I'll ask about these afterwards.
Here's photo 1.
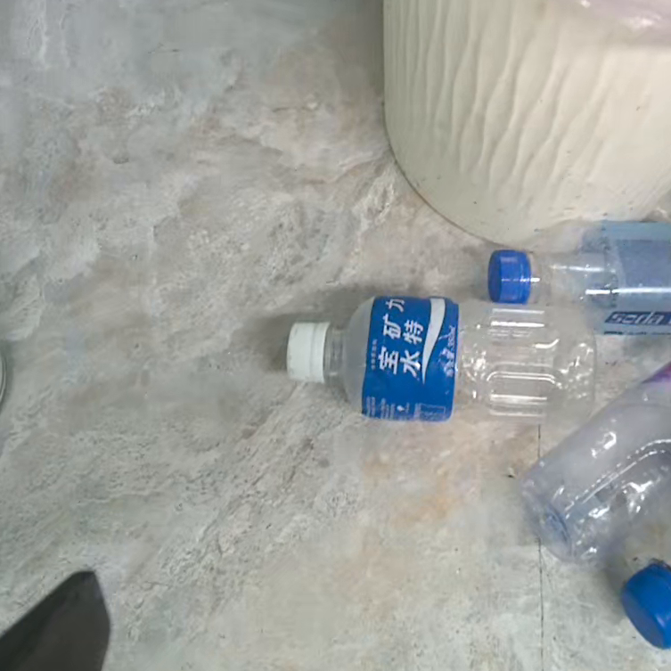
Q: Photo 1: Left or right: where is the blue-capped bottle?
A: right
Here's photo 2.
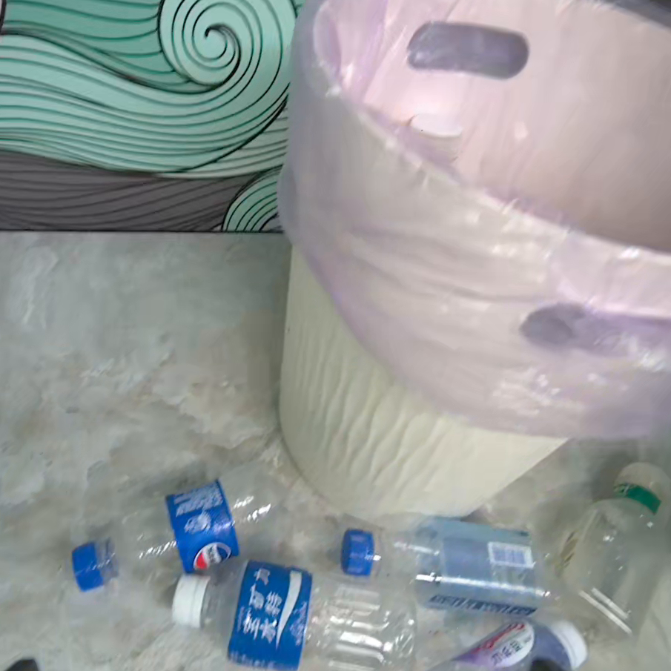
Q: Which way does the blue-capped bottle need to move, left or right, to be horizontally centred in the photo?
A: right
